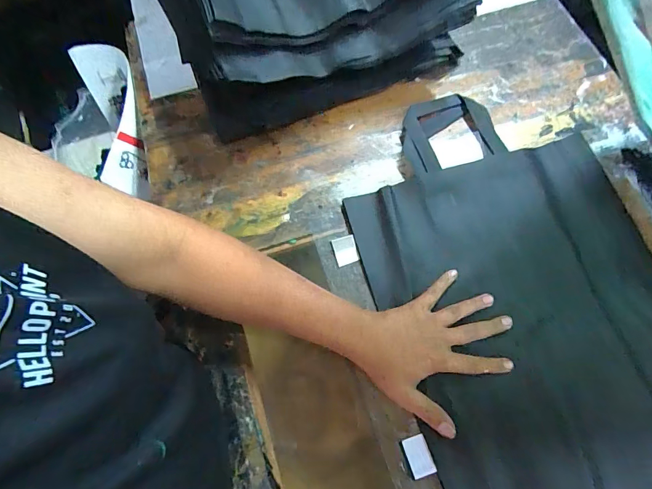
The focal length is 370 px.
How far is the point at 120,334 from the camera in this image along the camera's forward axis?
262mm

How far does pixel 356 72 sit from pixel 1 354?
1.596 ft

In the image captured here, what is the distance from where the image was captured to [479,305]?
443 mm

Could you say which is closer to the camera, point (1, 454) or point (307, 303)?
point (1, 454)

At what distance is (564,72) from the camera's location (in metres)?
0.59

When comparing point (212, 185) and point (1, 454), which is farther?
point (212, 185)

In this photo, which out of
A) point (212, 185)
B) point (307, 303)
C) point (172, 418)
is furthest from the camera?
point (212, 185)

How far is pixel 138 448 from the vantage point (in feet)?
0.82

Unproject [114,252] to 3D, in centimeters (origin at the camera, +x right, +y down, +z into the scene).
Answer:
(-17.1, 0.7, 31.0)

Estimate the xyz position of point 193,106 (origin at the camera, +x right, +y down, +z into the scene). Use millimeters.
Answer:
(-208, -216, 598)

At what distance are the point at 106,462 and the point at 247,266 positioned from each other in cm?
20.0

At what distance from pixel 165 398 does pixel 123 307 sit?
3.15 inches

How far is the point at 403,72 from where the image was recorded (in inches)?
21.40

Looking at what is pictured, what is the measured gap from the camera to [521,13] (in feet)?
2.08

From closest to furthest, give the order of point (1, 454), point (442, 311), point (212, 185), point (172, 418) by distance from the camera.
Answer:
point (1, 454), point (172, 418), point (442, 311), point (212, 185)

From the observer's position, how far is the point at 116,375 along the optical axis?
249 millimetres

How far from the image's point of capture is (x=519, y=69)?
0.59m

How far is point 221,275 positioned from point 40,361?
0.18m

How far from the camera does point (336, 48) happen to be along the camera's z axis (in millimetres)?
519

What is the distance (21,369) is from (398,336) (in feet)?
1.03

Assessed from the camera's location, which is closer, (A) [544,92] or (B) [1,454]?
(B) [1,454]

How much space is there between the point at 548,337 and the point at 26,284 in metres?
0.50

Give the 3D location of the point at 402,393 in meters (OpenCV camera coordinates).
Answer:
(0.085, 0.166, 0.403)
